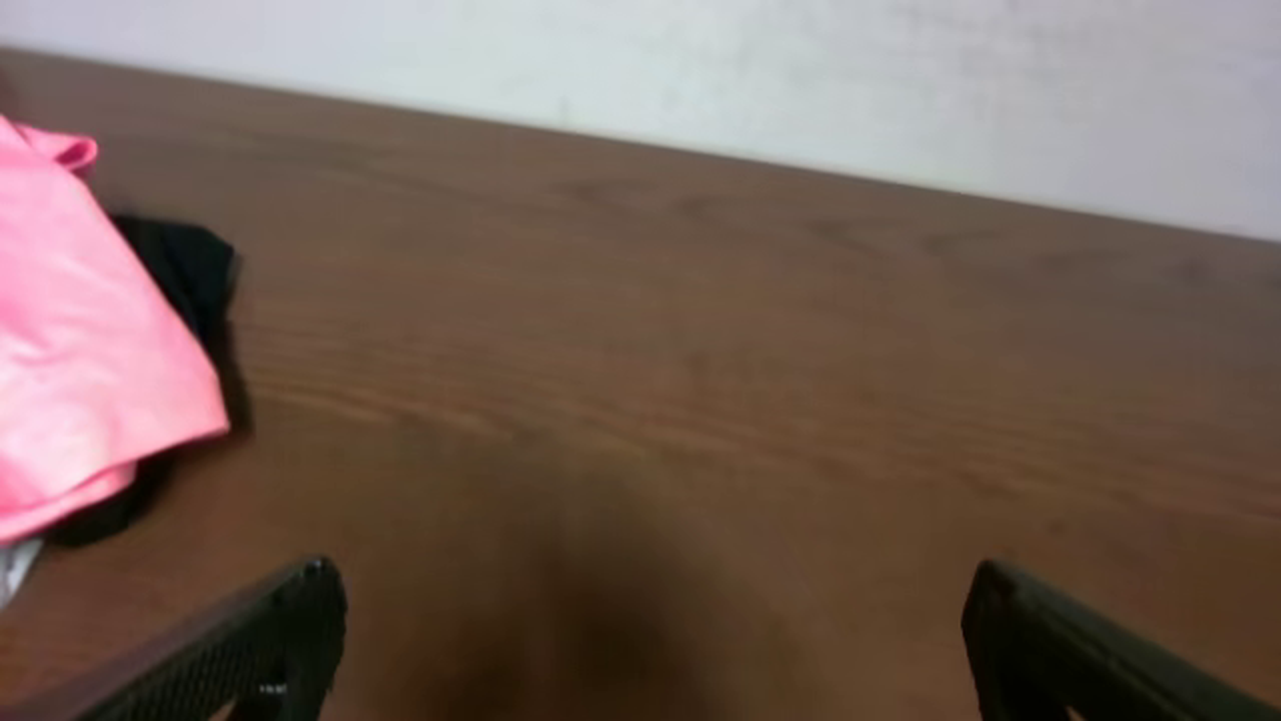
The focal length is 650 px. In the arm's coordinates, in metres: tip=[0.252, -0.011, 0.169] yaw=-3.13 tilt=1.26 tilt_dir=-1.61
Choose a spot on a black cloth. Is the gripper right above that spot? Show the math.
Black cloth: at (189, 259)
Where the gripper would land: below the picture
Offset right in the picture ≈ -0.224 m
Offset up in the picture ≈ 0.237 m
Picture right, in the arm's axes = (cos(yaw), sin(yaw)) = (cos(-3.13), sin(-3.13)) = (-1.000, -0.012)
Picture up, in the arm's axes = (-sin(yaw), cos(yaw)) = (0.012, -1.000)
Move = offset right × picture right + offset up × picture up = -0.224 × (-1.000, -0.012) + 0.237 × (0.012, -1.000) = (0.227, -0.234) m
Target = tip + move = (0.252, -0.011) + (0.227, -0.234) = (0.479, -0.245) m
Length of the move = √(0.227² + (-0.234)²) = 0.326 m
Lined up (within 0.02 m)? 0.326 ≥ 0.02, so no
